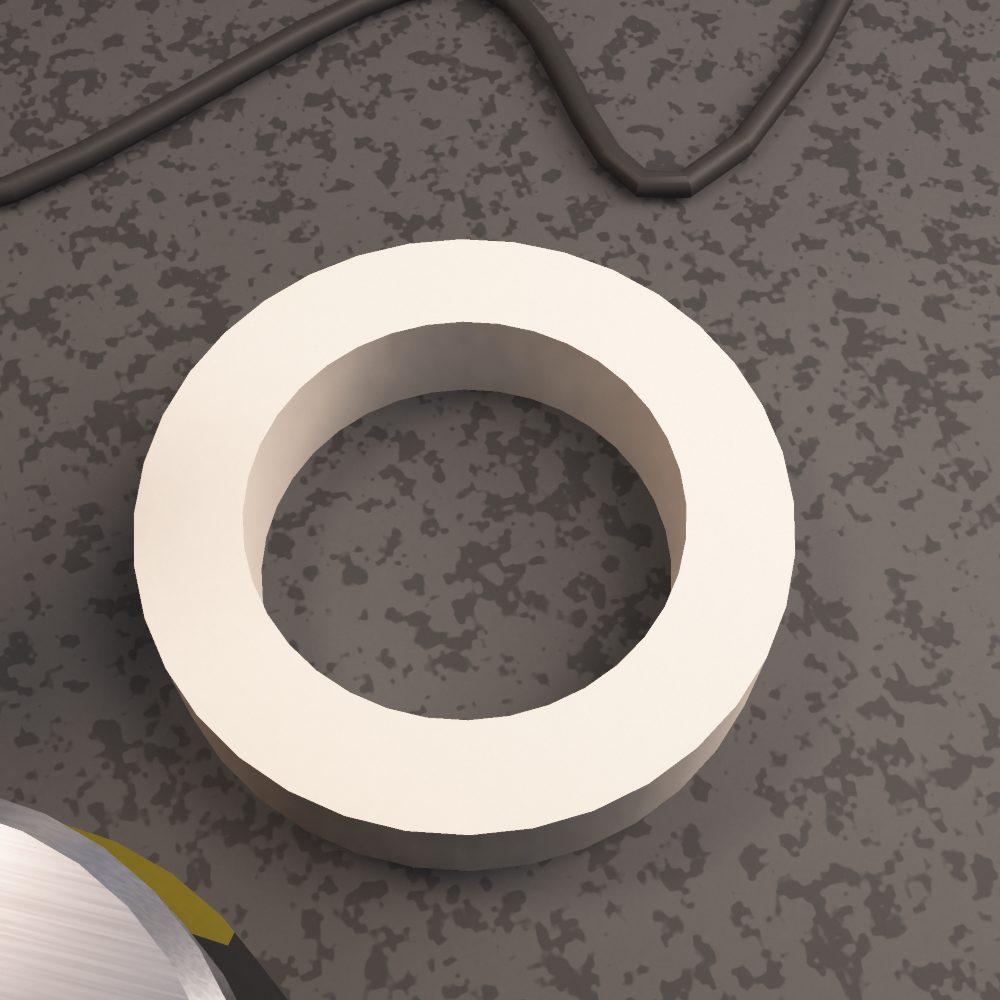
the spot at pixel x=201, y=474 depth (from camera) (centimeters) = 26.0
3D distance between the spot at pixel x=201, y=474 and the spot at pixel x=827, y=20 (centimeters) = 17.6
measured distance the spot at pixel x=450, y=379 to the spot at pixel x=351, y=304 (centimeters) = 2.7
